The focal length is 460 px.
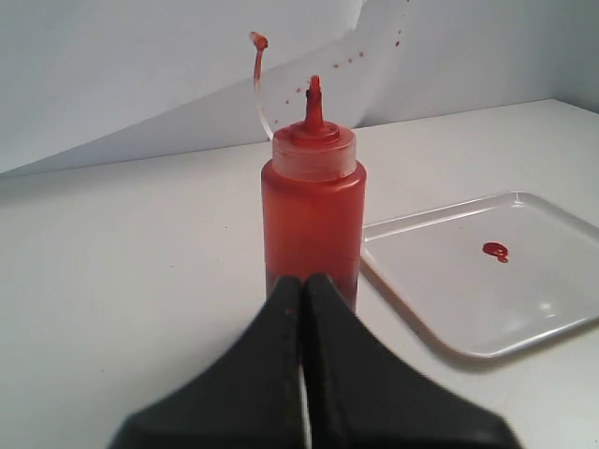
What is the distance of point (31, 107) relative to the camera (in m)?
0.525

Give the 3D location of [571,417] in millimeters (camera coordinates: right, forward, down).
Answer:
(170, 288, 133)

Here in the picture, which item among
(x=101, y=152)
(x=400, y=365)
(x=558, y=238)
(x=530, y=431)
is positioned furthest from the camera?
(x=101, y=152)

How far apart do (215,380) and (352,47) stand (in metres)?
0.655

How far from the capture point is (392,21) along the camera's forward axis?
2.189ft

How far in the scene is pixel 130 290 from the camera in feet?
1.315

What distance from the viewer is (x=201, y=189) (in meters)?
0.564

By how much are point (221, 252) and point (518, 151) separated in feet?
1.471

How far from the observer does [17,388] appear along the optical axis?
1.031 ft

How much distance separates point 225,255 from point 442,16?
500 mm

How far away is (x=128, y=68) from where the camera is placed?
544mm

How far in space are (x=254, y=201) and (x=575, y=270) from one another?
32.7cm

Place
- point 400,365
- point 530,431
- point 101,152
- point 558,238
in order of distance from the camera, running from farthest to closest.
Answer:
point 101,152, point 558,238, point 530,431, point 400,365

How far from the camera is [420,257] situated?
43.4 cm

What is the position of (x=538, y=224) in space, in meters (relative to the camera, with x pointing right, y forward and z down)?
(0.248, 0.479, 0.022)

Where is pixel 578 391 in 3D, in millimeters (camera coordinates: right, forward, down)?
(184, 304, 123)

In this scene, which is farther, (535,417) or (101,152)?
(101,152)

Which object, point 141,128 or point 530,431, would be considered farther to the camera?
point 141,128

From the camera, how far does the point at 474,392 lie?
306 millimetres

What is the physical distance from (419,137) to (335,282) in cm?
46.8

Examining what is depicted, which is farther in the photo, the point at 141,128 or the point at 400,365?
the point at 141,128

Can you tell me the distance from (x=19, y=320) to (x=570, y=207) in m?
0.547

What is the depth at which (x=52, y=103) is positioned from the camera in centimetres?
53.2
